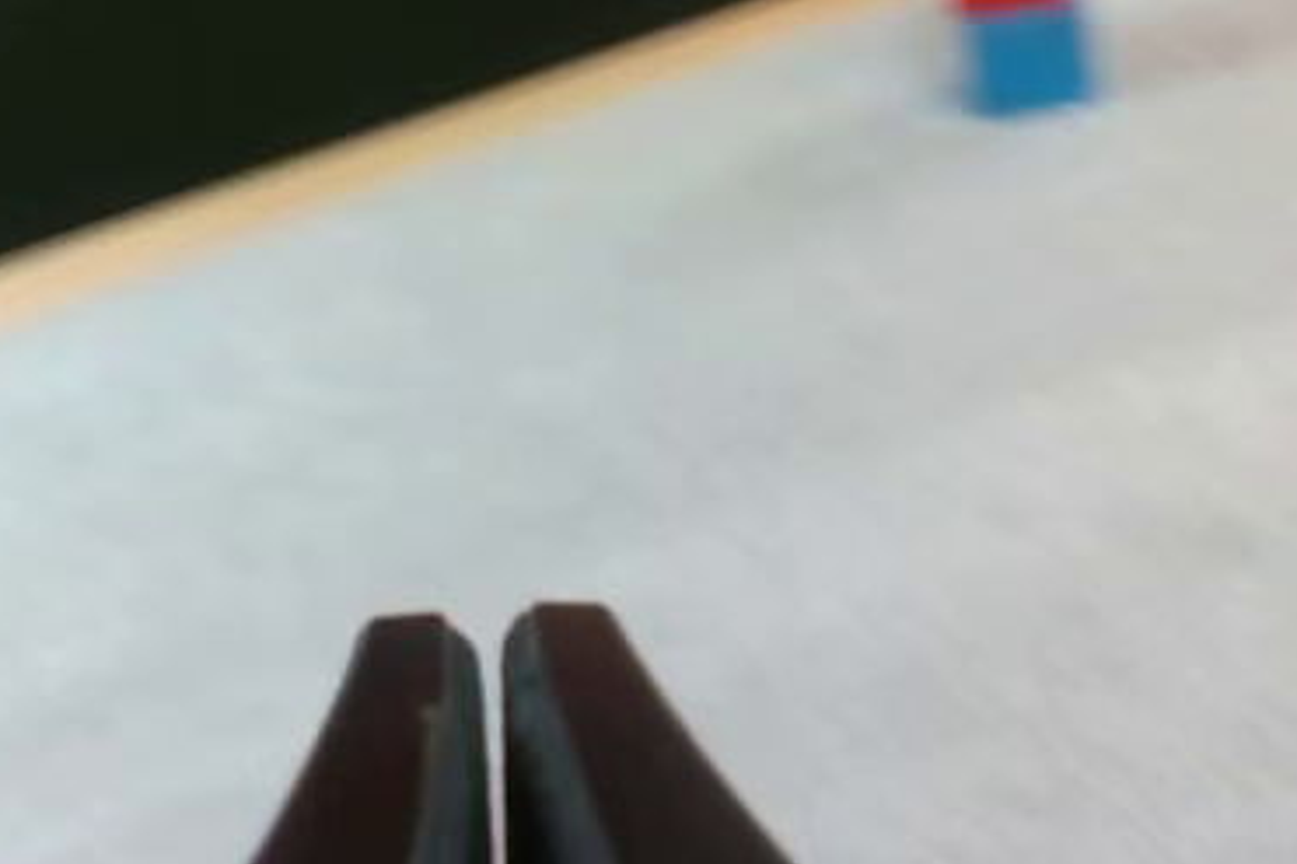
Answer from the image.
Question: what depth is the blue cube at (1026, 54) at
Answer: I'd estimate 0.701 metres.

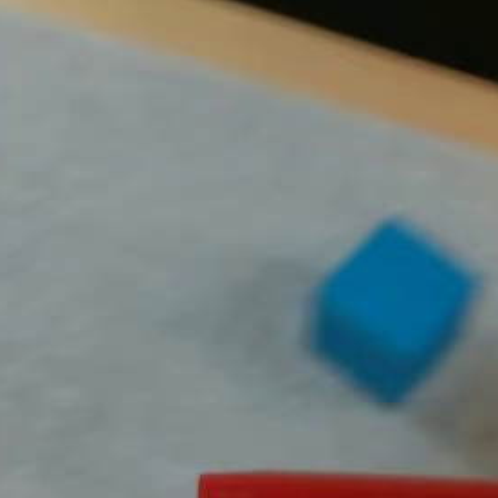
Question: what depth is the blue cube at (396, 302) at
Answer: I'd estimate 0.354 metres.

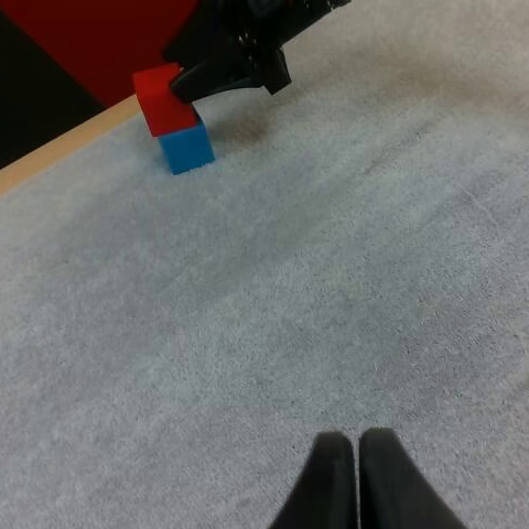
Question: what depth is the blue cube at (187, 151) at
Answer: I'd estimate 0.568 metres.

